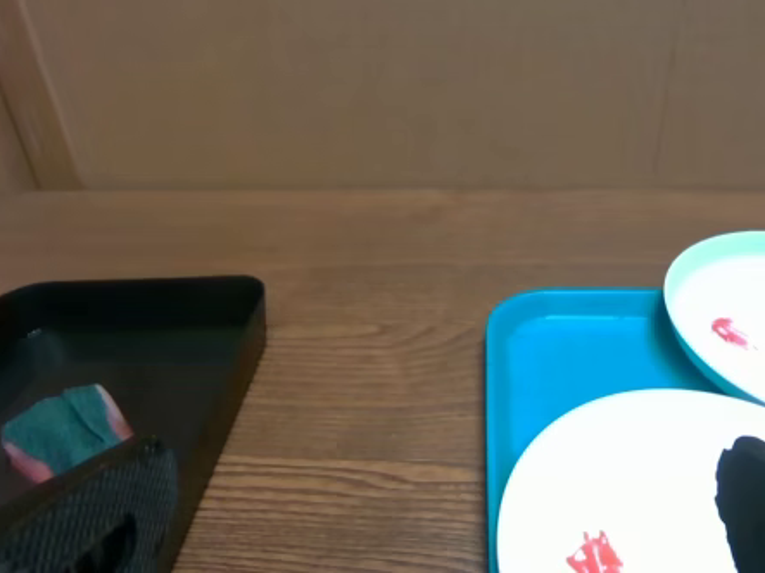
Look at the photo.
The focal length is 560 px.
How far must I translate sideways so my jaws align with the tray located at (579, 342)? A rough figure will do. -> right 9 centimetres
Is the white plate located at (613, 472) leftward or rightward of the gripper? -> right
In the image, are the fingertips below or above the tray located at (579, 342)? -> below
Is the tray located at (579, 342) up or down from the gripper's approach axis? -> down
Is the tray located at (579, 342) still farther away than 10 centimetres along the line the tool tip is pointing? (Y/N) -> Y
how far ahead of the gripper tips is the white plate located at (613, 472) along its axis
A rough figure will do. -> 14 centimetres
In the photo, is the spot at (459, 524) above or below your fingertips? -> below
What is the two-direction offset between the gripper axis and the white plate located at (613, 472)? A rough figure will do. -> right 8 centimetres; down 15 centimetres
